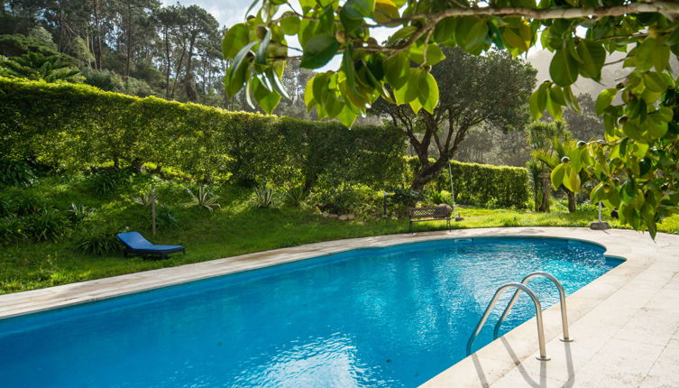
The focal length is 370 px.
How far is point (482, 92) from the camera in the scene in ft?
45.6

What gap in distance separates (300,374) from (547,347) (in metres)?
2.66

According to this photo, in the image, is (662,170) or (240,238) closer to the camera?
(662,170)

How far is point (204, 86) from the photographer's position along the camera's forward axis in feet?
152

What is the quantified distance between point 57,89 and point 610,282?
12879 millimetres

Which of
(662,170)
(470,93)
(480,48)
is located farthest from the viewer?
(470,93)

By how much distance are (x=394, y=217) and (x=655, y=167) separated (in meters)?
13.8

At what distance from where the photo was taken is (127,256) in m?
8.48

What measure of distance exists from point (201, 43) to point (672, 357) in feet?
151

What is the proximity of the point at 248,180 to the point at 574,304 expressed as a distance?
10.6 m

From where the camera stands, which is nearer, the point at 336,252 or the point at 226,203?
the point at 336,252

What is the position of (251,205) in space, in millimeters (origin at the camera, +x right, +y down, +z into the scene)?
(-2955, 377, 12508)

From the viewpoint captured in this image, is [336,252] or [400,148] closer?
[336,252]

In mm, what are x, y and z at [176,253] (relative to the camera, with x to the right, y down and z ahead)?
(-3910, 1415, 8961)

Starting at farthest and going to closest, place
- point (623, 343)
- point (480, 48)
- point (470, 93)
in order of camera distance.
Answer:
point (470, 93) > point (623, 343) > point (480, 48)

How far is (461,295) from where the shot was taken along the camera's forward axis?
6910 millimetres

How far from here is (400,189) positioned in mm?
15055

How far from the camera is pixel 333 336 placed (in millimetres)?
5441

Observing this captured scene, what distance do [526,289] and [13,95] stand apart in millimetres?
11815

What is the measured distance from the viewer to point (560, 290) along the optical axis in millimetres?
3479

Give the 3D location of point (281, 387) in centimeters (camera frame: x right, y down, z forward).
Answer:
(-64, 215, 416)

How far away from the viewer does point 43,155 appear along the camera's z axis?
9844 mm

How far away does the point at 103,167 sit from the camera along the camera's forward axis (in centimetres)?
1131
